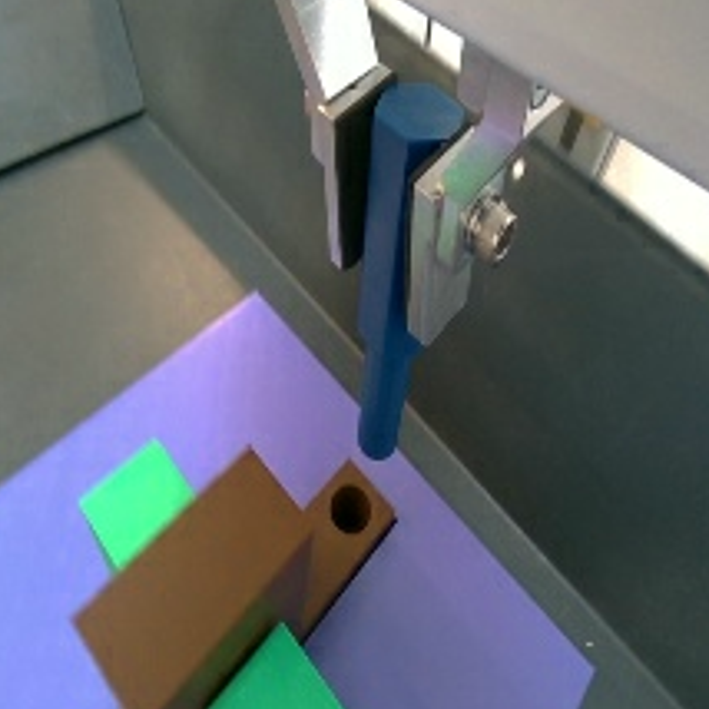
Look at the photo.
pixel 323,246 depth from viewpoint (cm) ... 37
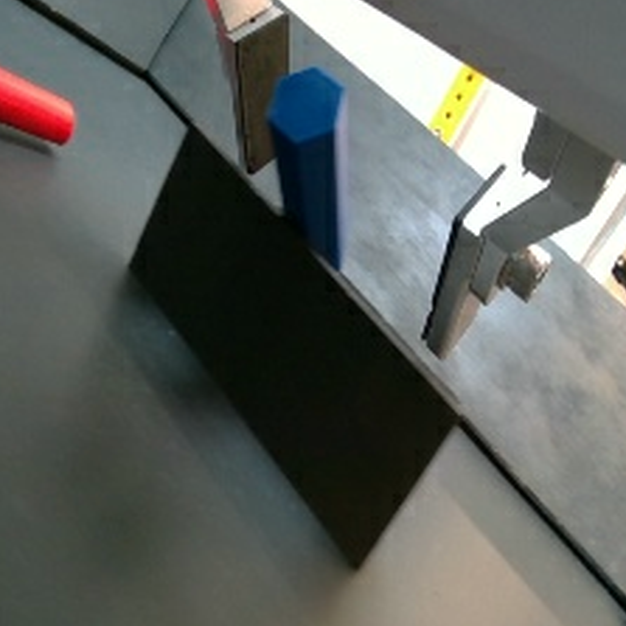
pixel 197,141 depth from viewpoint (cm) ... 16
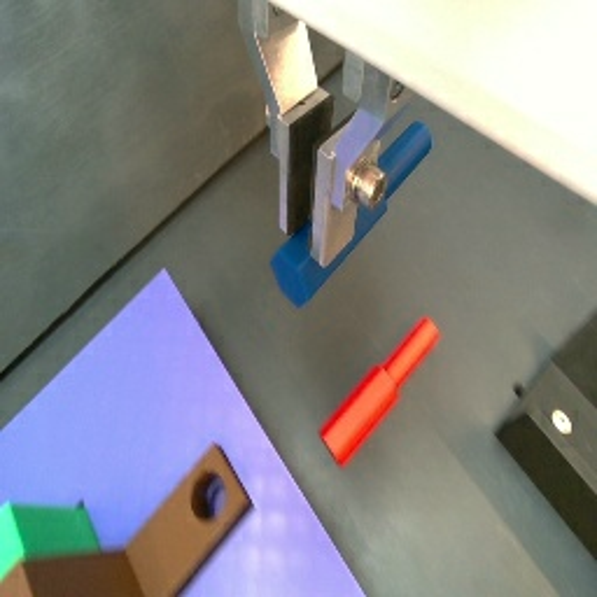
pixel 99,311 depth from viewpoint (cm) ... 31
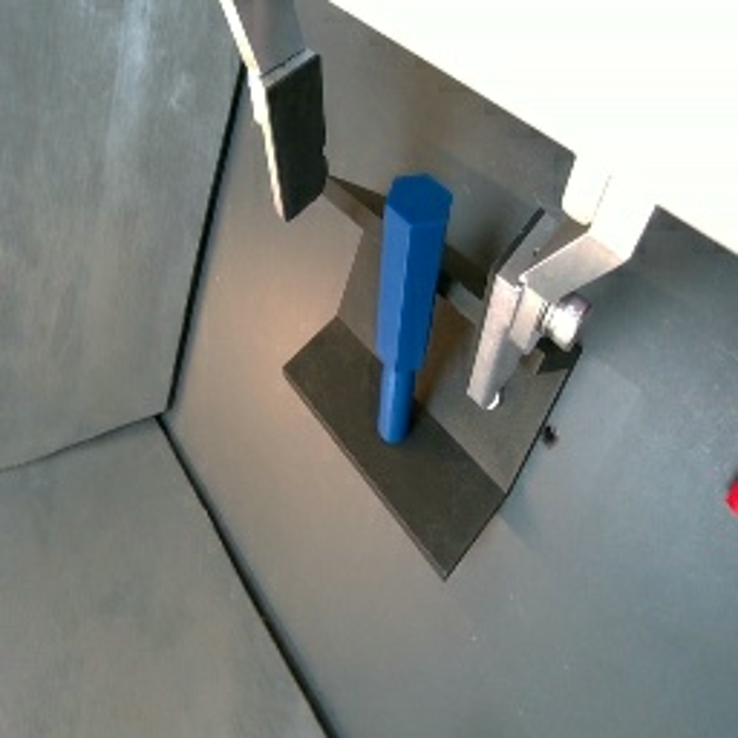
pixel 410,615 depth from viewpoint (cm) ... 25
